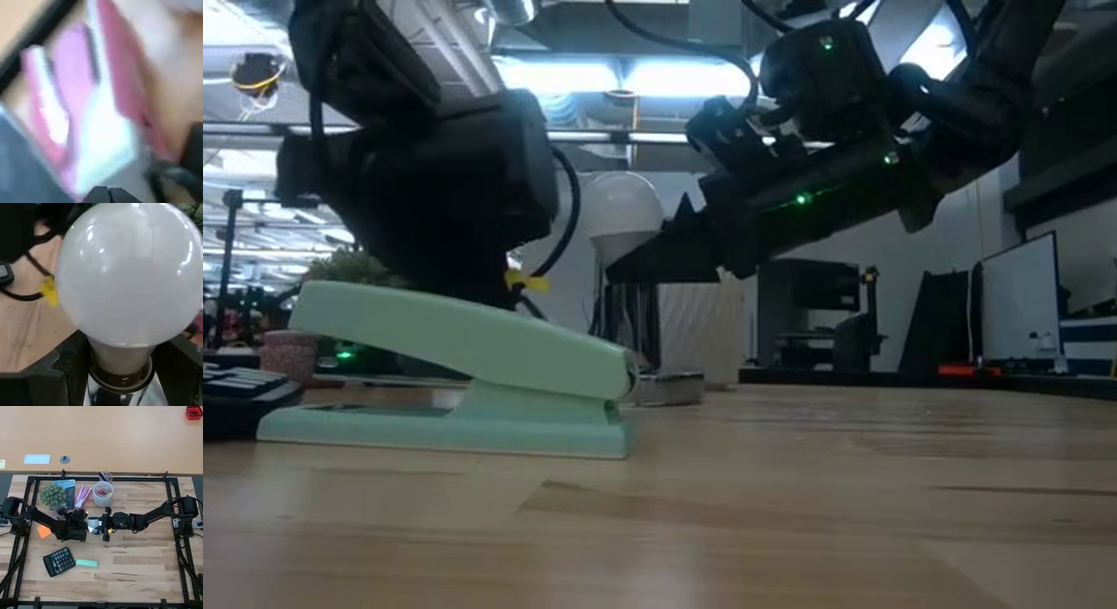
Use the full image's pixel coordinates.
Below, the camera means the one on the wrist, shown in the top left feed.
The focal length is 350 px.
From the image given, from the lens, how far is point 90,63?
0.204m

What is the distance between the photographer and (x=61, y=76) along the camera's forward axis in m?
0.220

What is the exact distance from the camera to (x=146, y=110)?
16.8cm

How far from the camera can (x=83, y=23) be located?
0.791 feet

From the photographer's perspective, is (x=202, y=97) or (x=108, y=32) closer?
(x=202, y=97)

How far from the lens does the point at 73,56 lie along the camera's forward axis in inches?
8.82

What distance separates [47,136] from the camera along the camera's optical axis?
184mm

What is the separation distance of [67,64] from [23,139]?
0.062 m

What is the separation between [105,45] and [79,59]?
23 mm

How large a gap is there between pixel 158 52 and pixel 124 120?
3.21 inches

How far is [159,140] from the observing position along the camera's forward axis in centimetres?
16.4

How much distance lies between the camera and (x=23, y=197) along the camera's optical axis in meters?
0.204

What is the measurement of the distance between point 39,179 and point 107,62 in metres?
0.080

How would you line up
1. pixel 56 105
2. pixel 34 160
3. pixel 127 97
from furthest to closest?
pixel 34 160
pixel 56 105
pixel 127 97

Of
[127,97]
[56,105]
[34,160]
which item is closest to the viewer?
[127,97]

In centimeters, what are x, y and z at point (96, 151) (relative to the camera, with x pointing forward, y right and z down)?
(15.2, -0.2, 2.2)

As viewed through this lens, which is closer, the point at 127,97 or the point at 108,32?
the point at 127,97

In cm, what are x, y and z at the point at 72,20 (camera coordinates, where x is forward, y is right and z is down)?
(32.2, -2.8, -7.2)

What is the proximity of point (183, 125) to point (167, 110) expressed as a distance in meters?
0.015

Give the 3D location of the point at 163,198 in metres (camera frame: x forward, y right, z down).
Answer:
(0.148, 0.026, 0.042)

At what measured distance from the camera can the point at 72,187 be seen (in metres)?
0.152

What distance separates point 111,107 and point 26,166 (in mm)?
89
